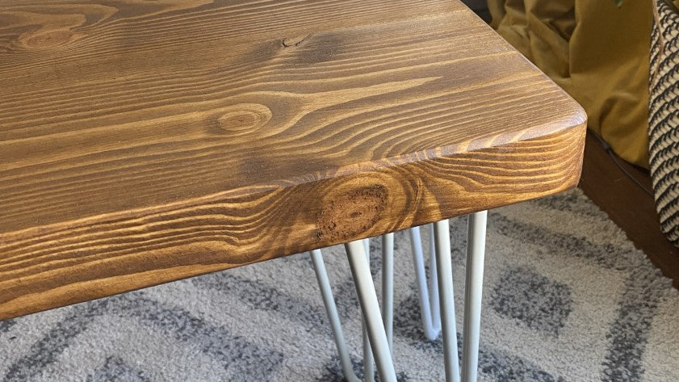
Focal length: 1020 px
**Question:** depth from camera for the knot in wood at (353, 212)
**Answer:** 645 millimetres

